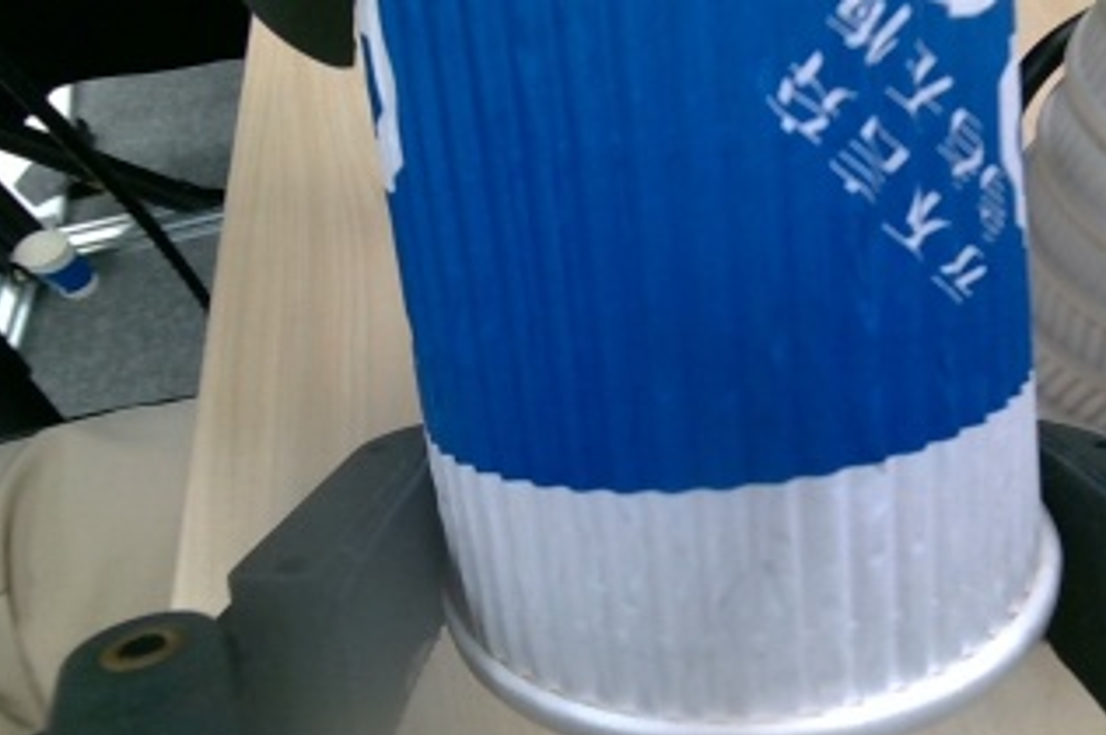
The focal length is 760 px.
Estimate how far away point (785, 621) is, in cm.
6.2
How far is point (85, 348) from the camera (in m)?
1.144
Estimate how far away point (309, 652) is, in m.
0.065
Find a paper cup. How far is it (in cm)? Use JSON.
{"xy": [705, 194], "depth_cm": 5.3}
